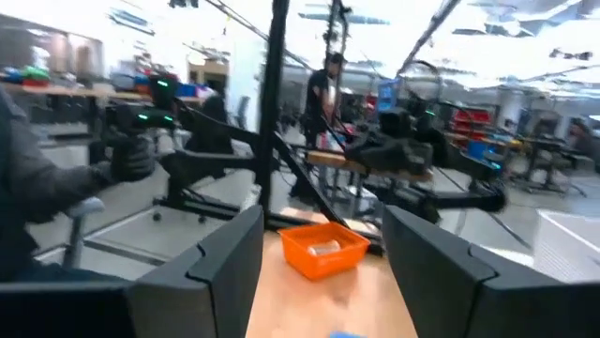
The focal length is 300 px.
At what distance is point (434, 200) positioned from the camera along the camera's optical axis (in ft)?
2.137

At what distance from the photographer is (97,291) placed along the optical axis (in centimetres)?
3.4

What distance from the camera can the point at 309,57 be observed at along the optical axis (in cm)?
431.9

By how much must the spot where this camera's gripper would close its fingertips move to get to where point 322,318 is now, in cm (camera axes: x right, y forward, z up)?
(2.6, 34.7, -20.7)

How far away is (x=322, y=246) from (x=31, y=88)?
319.6 cm

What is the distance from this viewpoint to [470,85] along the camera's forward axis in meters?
4.433

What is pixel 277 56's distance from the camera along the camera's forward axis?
66.8 centimetres

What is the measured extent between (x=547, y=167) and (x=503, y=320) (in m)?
5.612

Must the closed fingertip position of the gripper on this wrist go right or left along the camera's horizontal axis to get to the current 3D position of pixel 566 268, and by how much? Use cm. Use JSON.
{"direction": "right", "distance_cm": 25.6}

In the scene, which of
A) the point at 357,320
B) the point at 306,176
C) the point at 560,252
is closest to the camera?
the point at 560,252

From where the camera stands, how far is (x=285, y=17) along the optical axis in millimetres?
659

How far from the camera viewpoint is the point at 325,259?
55.0 cm

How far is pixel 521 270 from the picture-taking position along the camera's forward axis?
2.45 inches

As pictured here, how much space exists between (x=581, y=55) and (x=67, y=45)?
668.7 cm

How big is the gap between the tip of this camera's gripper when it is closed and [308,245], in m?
0.557

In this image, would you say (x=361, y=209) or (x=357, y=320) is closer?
(x=357, y=320)

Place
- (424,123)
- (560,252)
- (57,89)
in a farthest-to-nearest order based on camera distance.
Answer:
1. (57,89)
2. (424,123)
3. (560,252)

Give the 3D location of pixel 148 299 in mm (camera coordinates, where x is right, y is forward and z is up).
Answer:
(-18, 37, -16)

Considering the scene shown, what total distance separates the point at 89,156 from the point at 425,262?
160.27 inches

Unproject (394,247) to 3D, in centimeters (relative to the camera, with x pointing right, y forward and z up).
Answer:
(3.0, 9.7, -2.5)

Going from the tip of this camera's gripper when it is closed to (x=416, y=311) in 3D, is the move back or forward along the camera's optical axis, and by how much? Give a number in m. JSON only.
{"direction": "back", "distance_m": 0.025}

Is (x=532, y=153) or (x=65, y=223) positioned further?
(x=532, y=153)

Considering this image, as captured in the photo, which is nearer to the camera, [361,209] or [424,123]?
[424,123]

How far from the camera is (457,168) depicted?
0.667 meters

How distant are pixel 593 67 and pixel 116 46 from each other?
21.242ft

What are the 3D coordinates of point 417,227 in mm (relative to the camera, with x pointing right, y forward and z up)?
(34, 86, -17)

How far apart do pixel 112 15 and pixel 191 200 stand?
426.3cm
